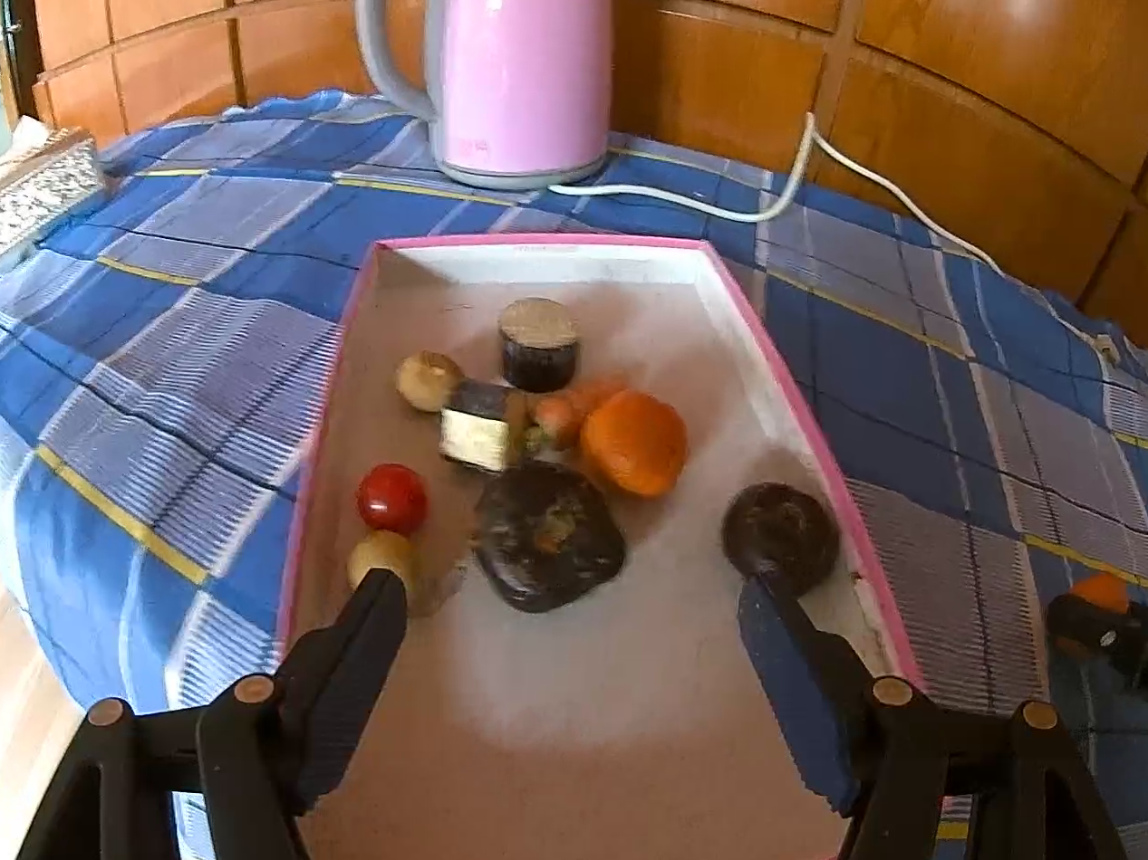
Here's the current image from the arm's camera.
To drag the tray near column 587, row 766 across to the smooth round orange fruit near column 632, row 438, does it go up or down in the image? up
Is the smooth round orange fruit near column 632, row 438 slimmer than 9 centimeters? (yes/no) yes
